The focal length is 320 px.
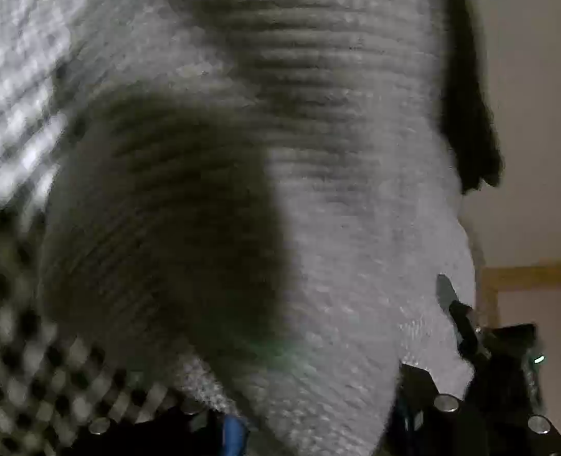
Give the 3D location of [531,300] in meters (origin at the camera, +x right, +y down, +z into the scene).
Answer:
(1.282, 0.332, 1.218)

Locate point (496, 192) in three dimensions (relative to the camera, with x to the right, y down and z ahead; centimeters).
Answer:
(97.4, -19.6, 120.8)

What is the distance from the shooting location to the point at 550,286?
1197mm

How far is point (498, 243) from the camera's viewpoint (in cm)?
132.8

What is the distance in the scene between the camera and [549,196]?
1.07 metres

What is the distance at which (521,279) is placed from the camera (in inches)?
52.02

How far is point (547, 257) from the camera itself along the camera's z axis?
1227 mm

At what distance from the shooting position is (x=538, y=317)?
1.12 metres

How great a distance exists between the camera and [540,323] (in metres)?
1.10

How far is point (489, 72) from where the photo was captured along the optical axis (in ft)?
3.08
